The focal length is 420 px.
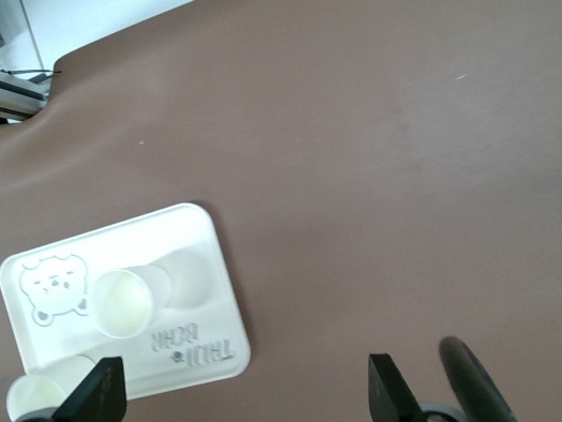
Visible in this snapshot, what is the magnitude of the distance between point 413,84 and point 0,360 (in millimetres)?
648

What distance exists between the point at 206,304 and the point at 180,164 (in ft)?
0.579

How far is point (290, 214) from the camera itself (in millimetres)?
495

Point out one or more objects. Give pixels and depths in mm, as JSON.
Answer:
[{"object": "tray", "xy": [90, 246], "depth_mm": 529}]

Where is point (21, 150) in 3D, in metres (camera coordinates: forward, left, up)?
(0.532, 0.339, 0.079)

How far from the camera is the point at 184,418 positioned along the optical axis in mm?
527

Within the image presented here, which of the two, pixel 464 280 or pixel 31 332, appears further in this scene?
pixel 31 332

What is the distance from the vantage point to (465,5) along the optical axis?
0.456 m

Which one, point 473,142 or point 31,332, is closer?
point 473,142

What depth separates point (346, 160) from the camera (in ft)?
1.582

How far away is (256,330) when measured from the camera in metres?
0.508

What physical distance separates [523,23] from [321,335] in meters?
0.416

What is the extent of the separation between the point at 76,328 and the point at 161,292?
0.157 meters

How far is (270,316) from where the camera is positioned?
505 millimetres

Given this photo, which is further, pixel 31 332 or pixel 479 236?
pixel 31 332

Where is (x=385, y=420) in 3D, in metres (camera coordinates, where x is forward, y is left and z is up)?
(0.125, -0.032, -0.063)

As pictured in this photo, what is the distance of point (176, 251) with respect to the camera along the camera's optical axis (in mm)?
513

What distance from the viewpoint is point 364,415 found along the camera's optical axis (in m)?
0.494
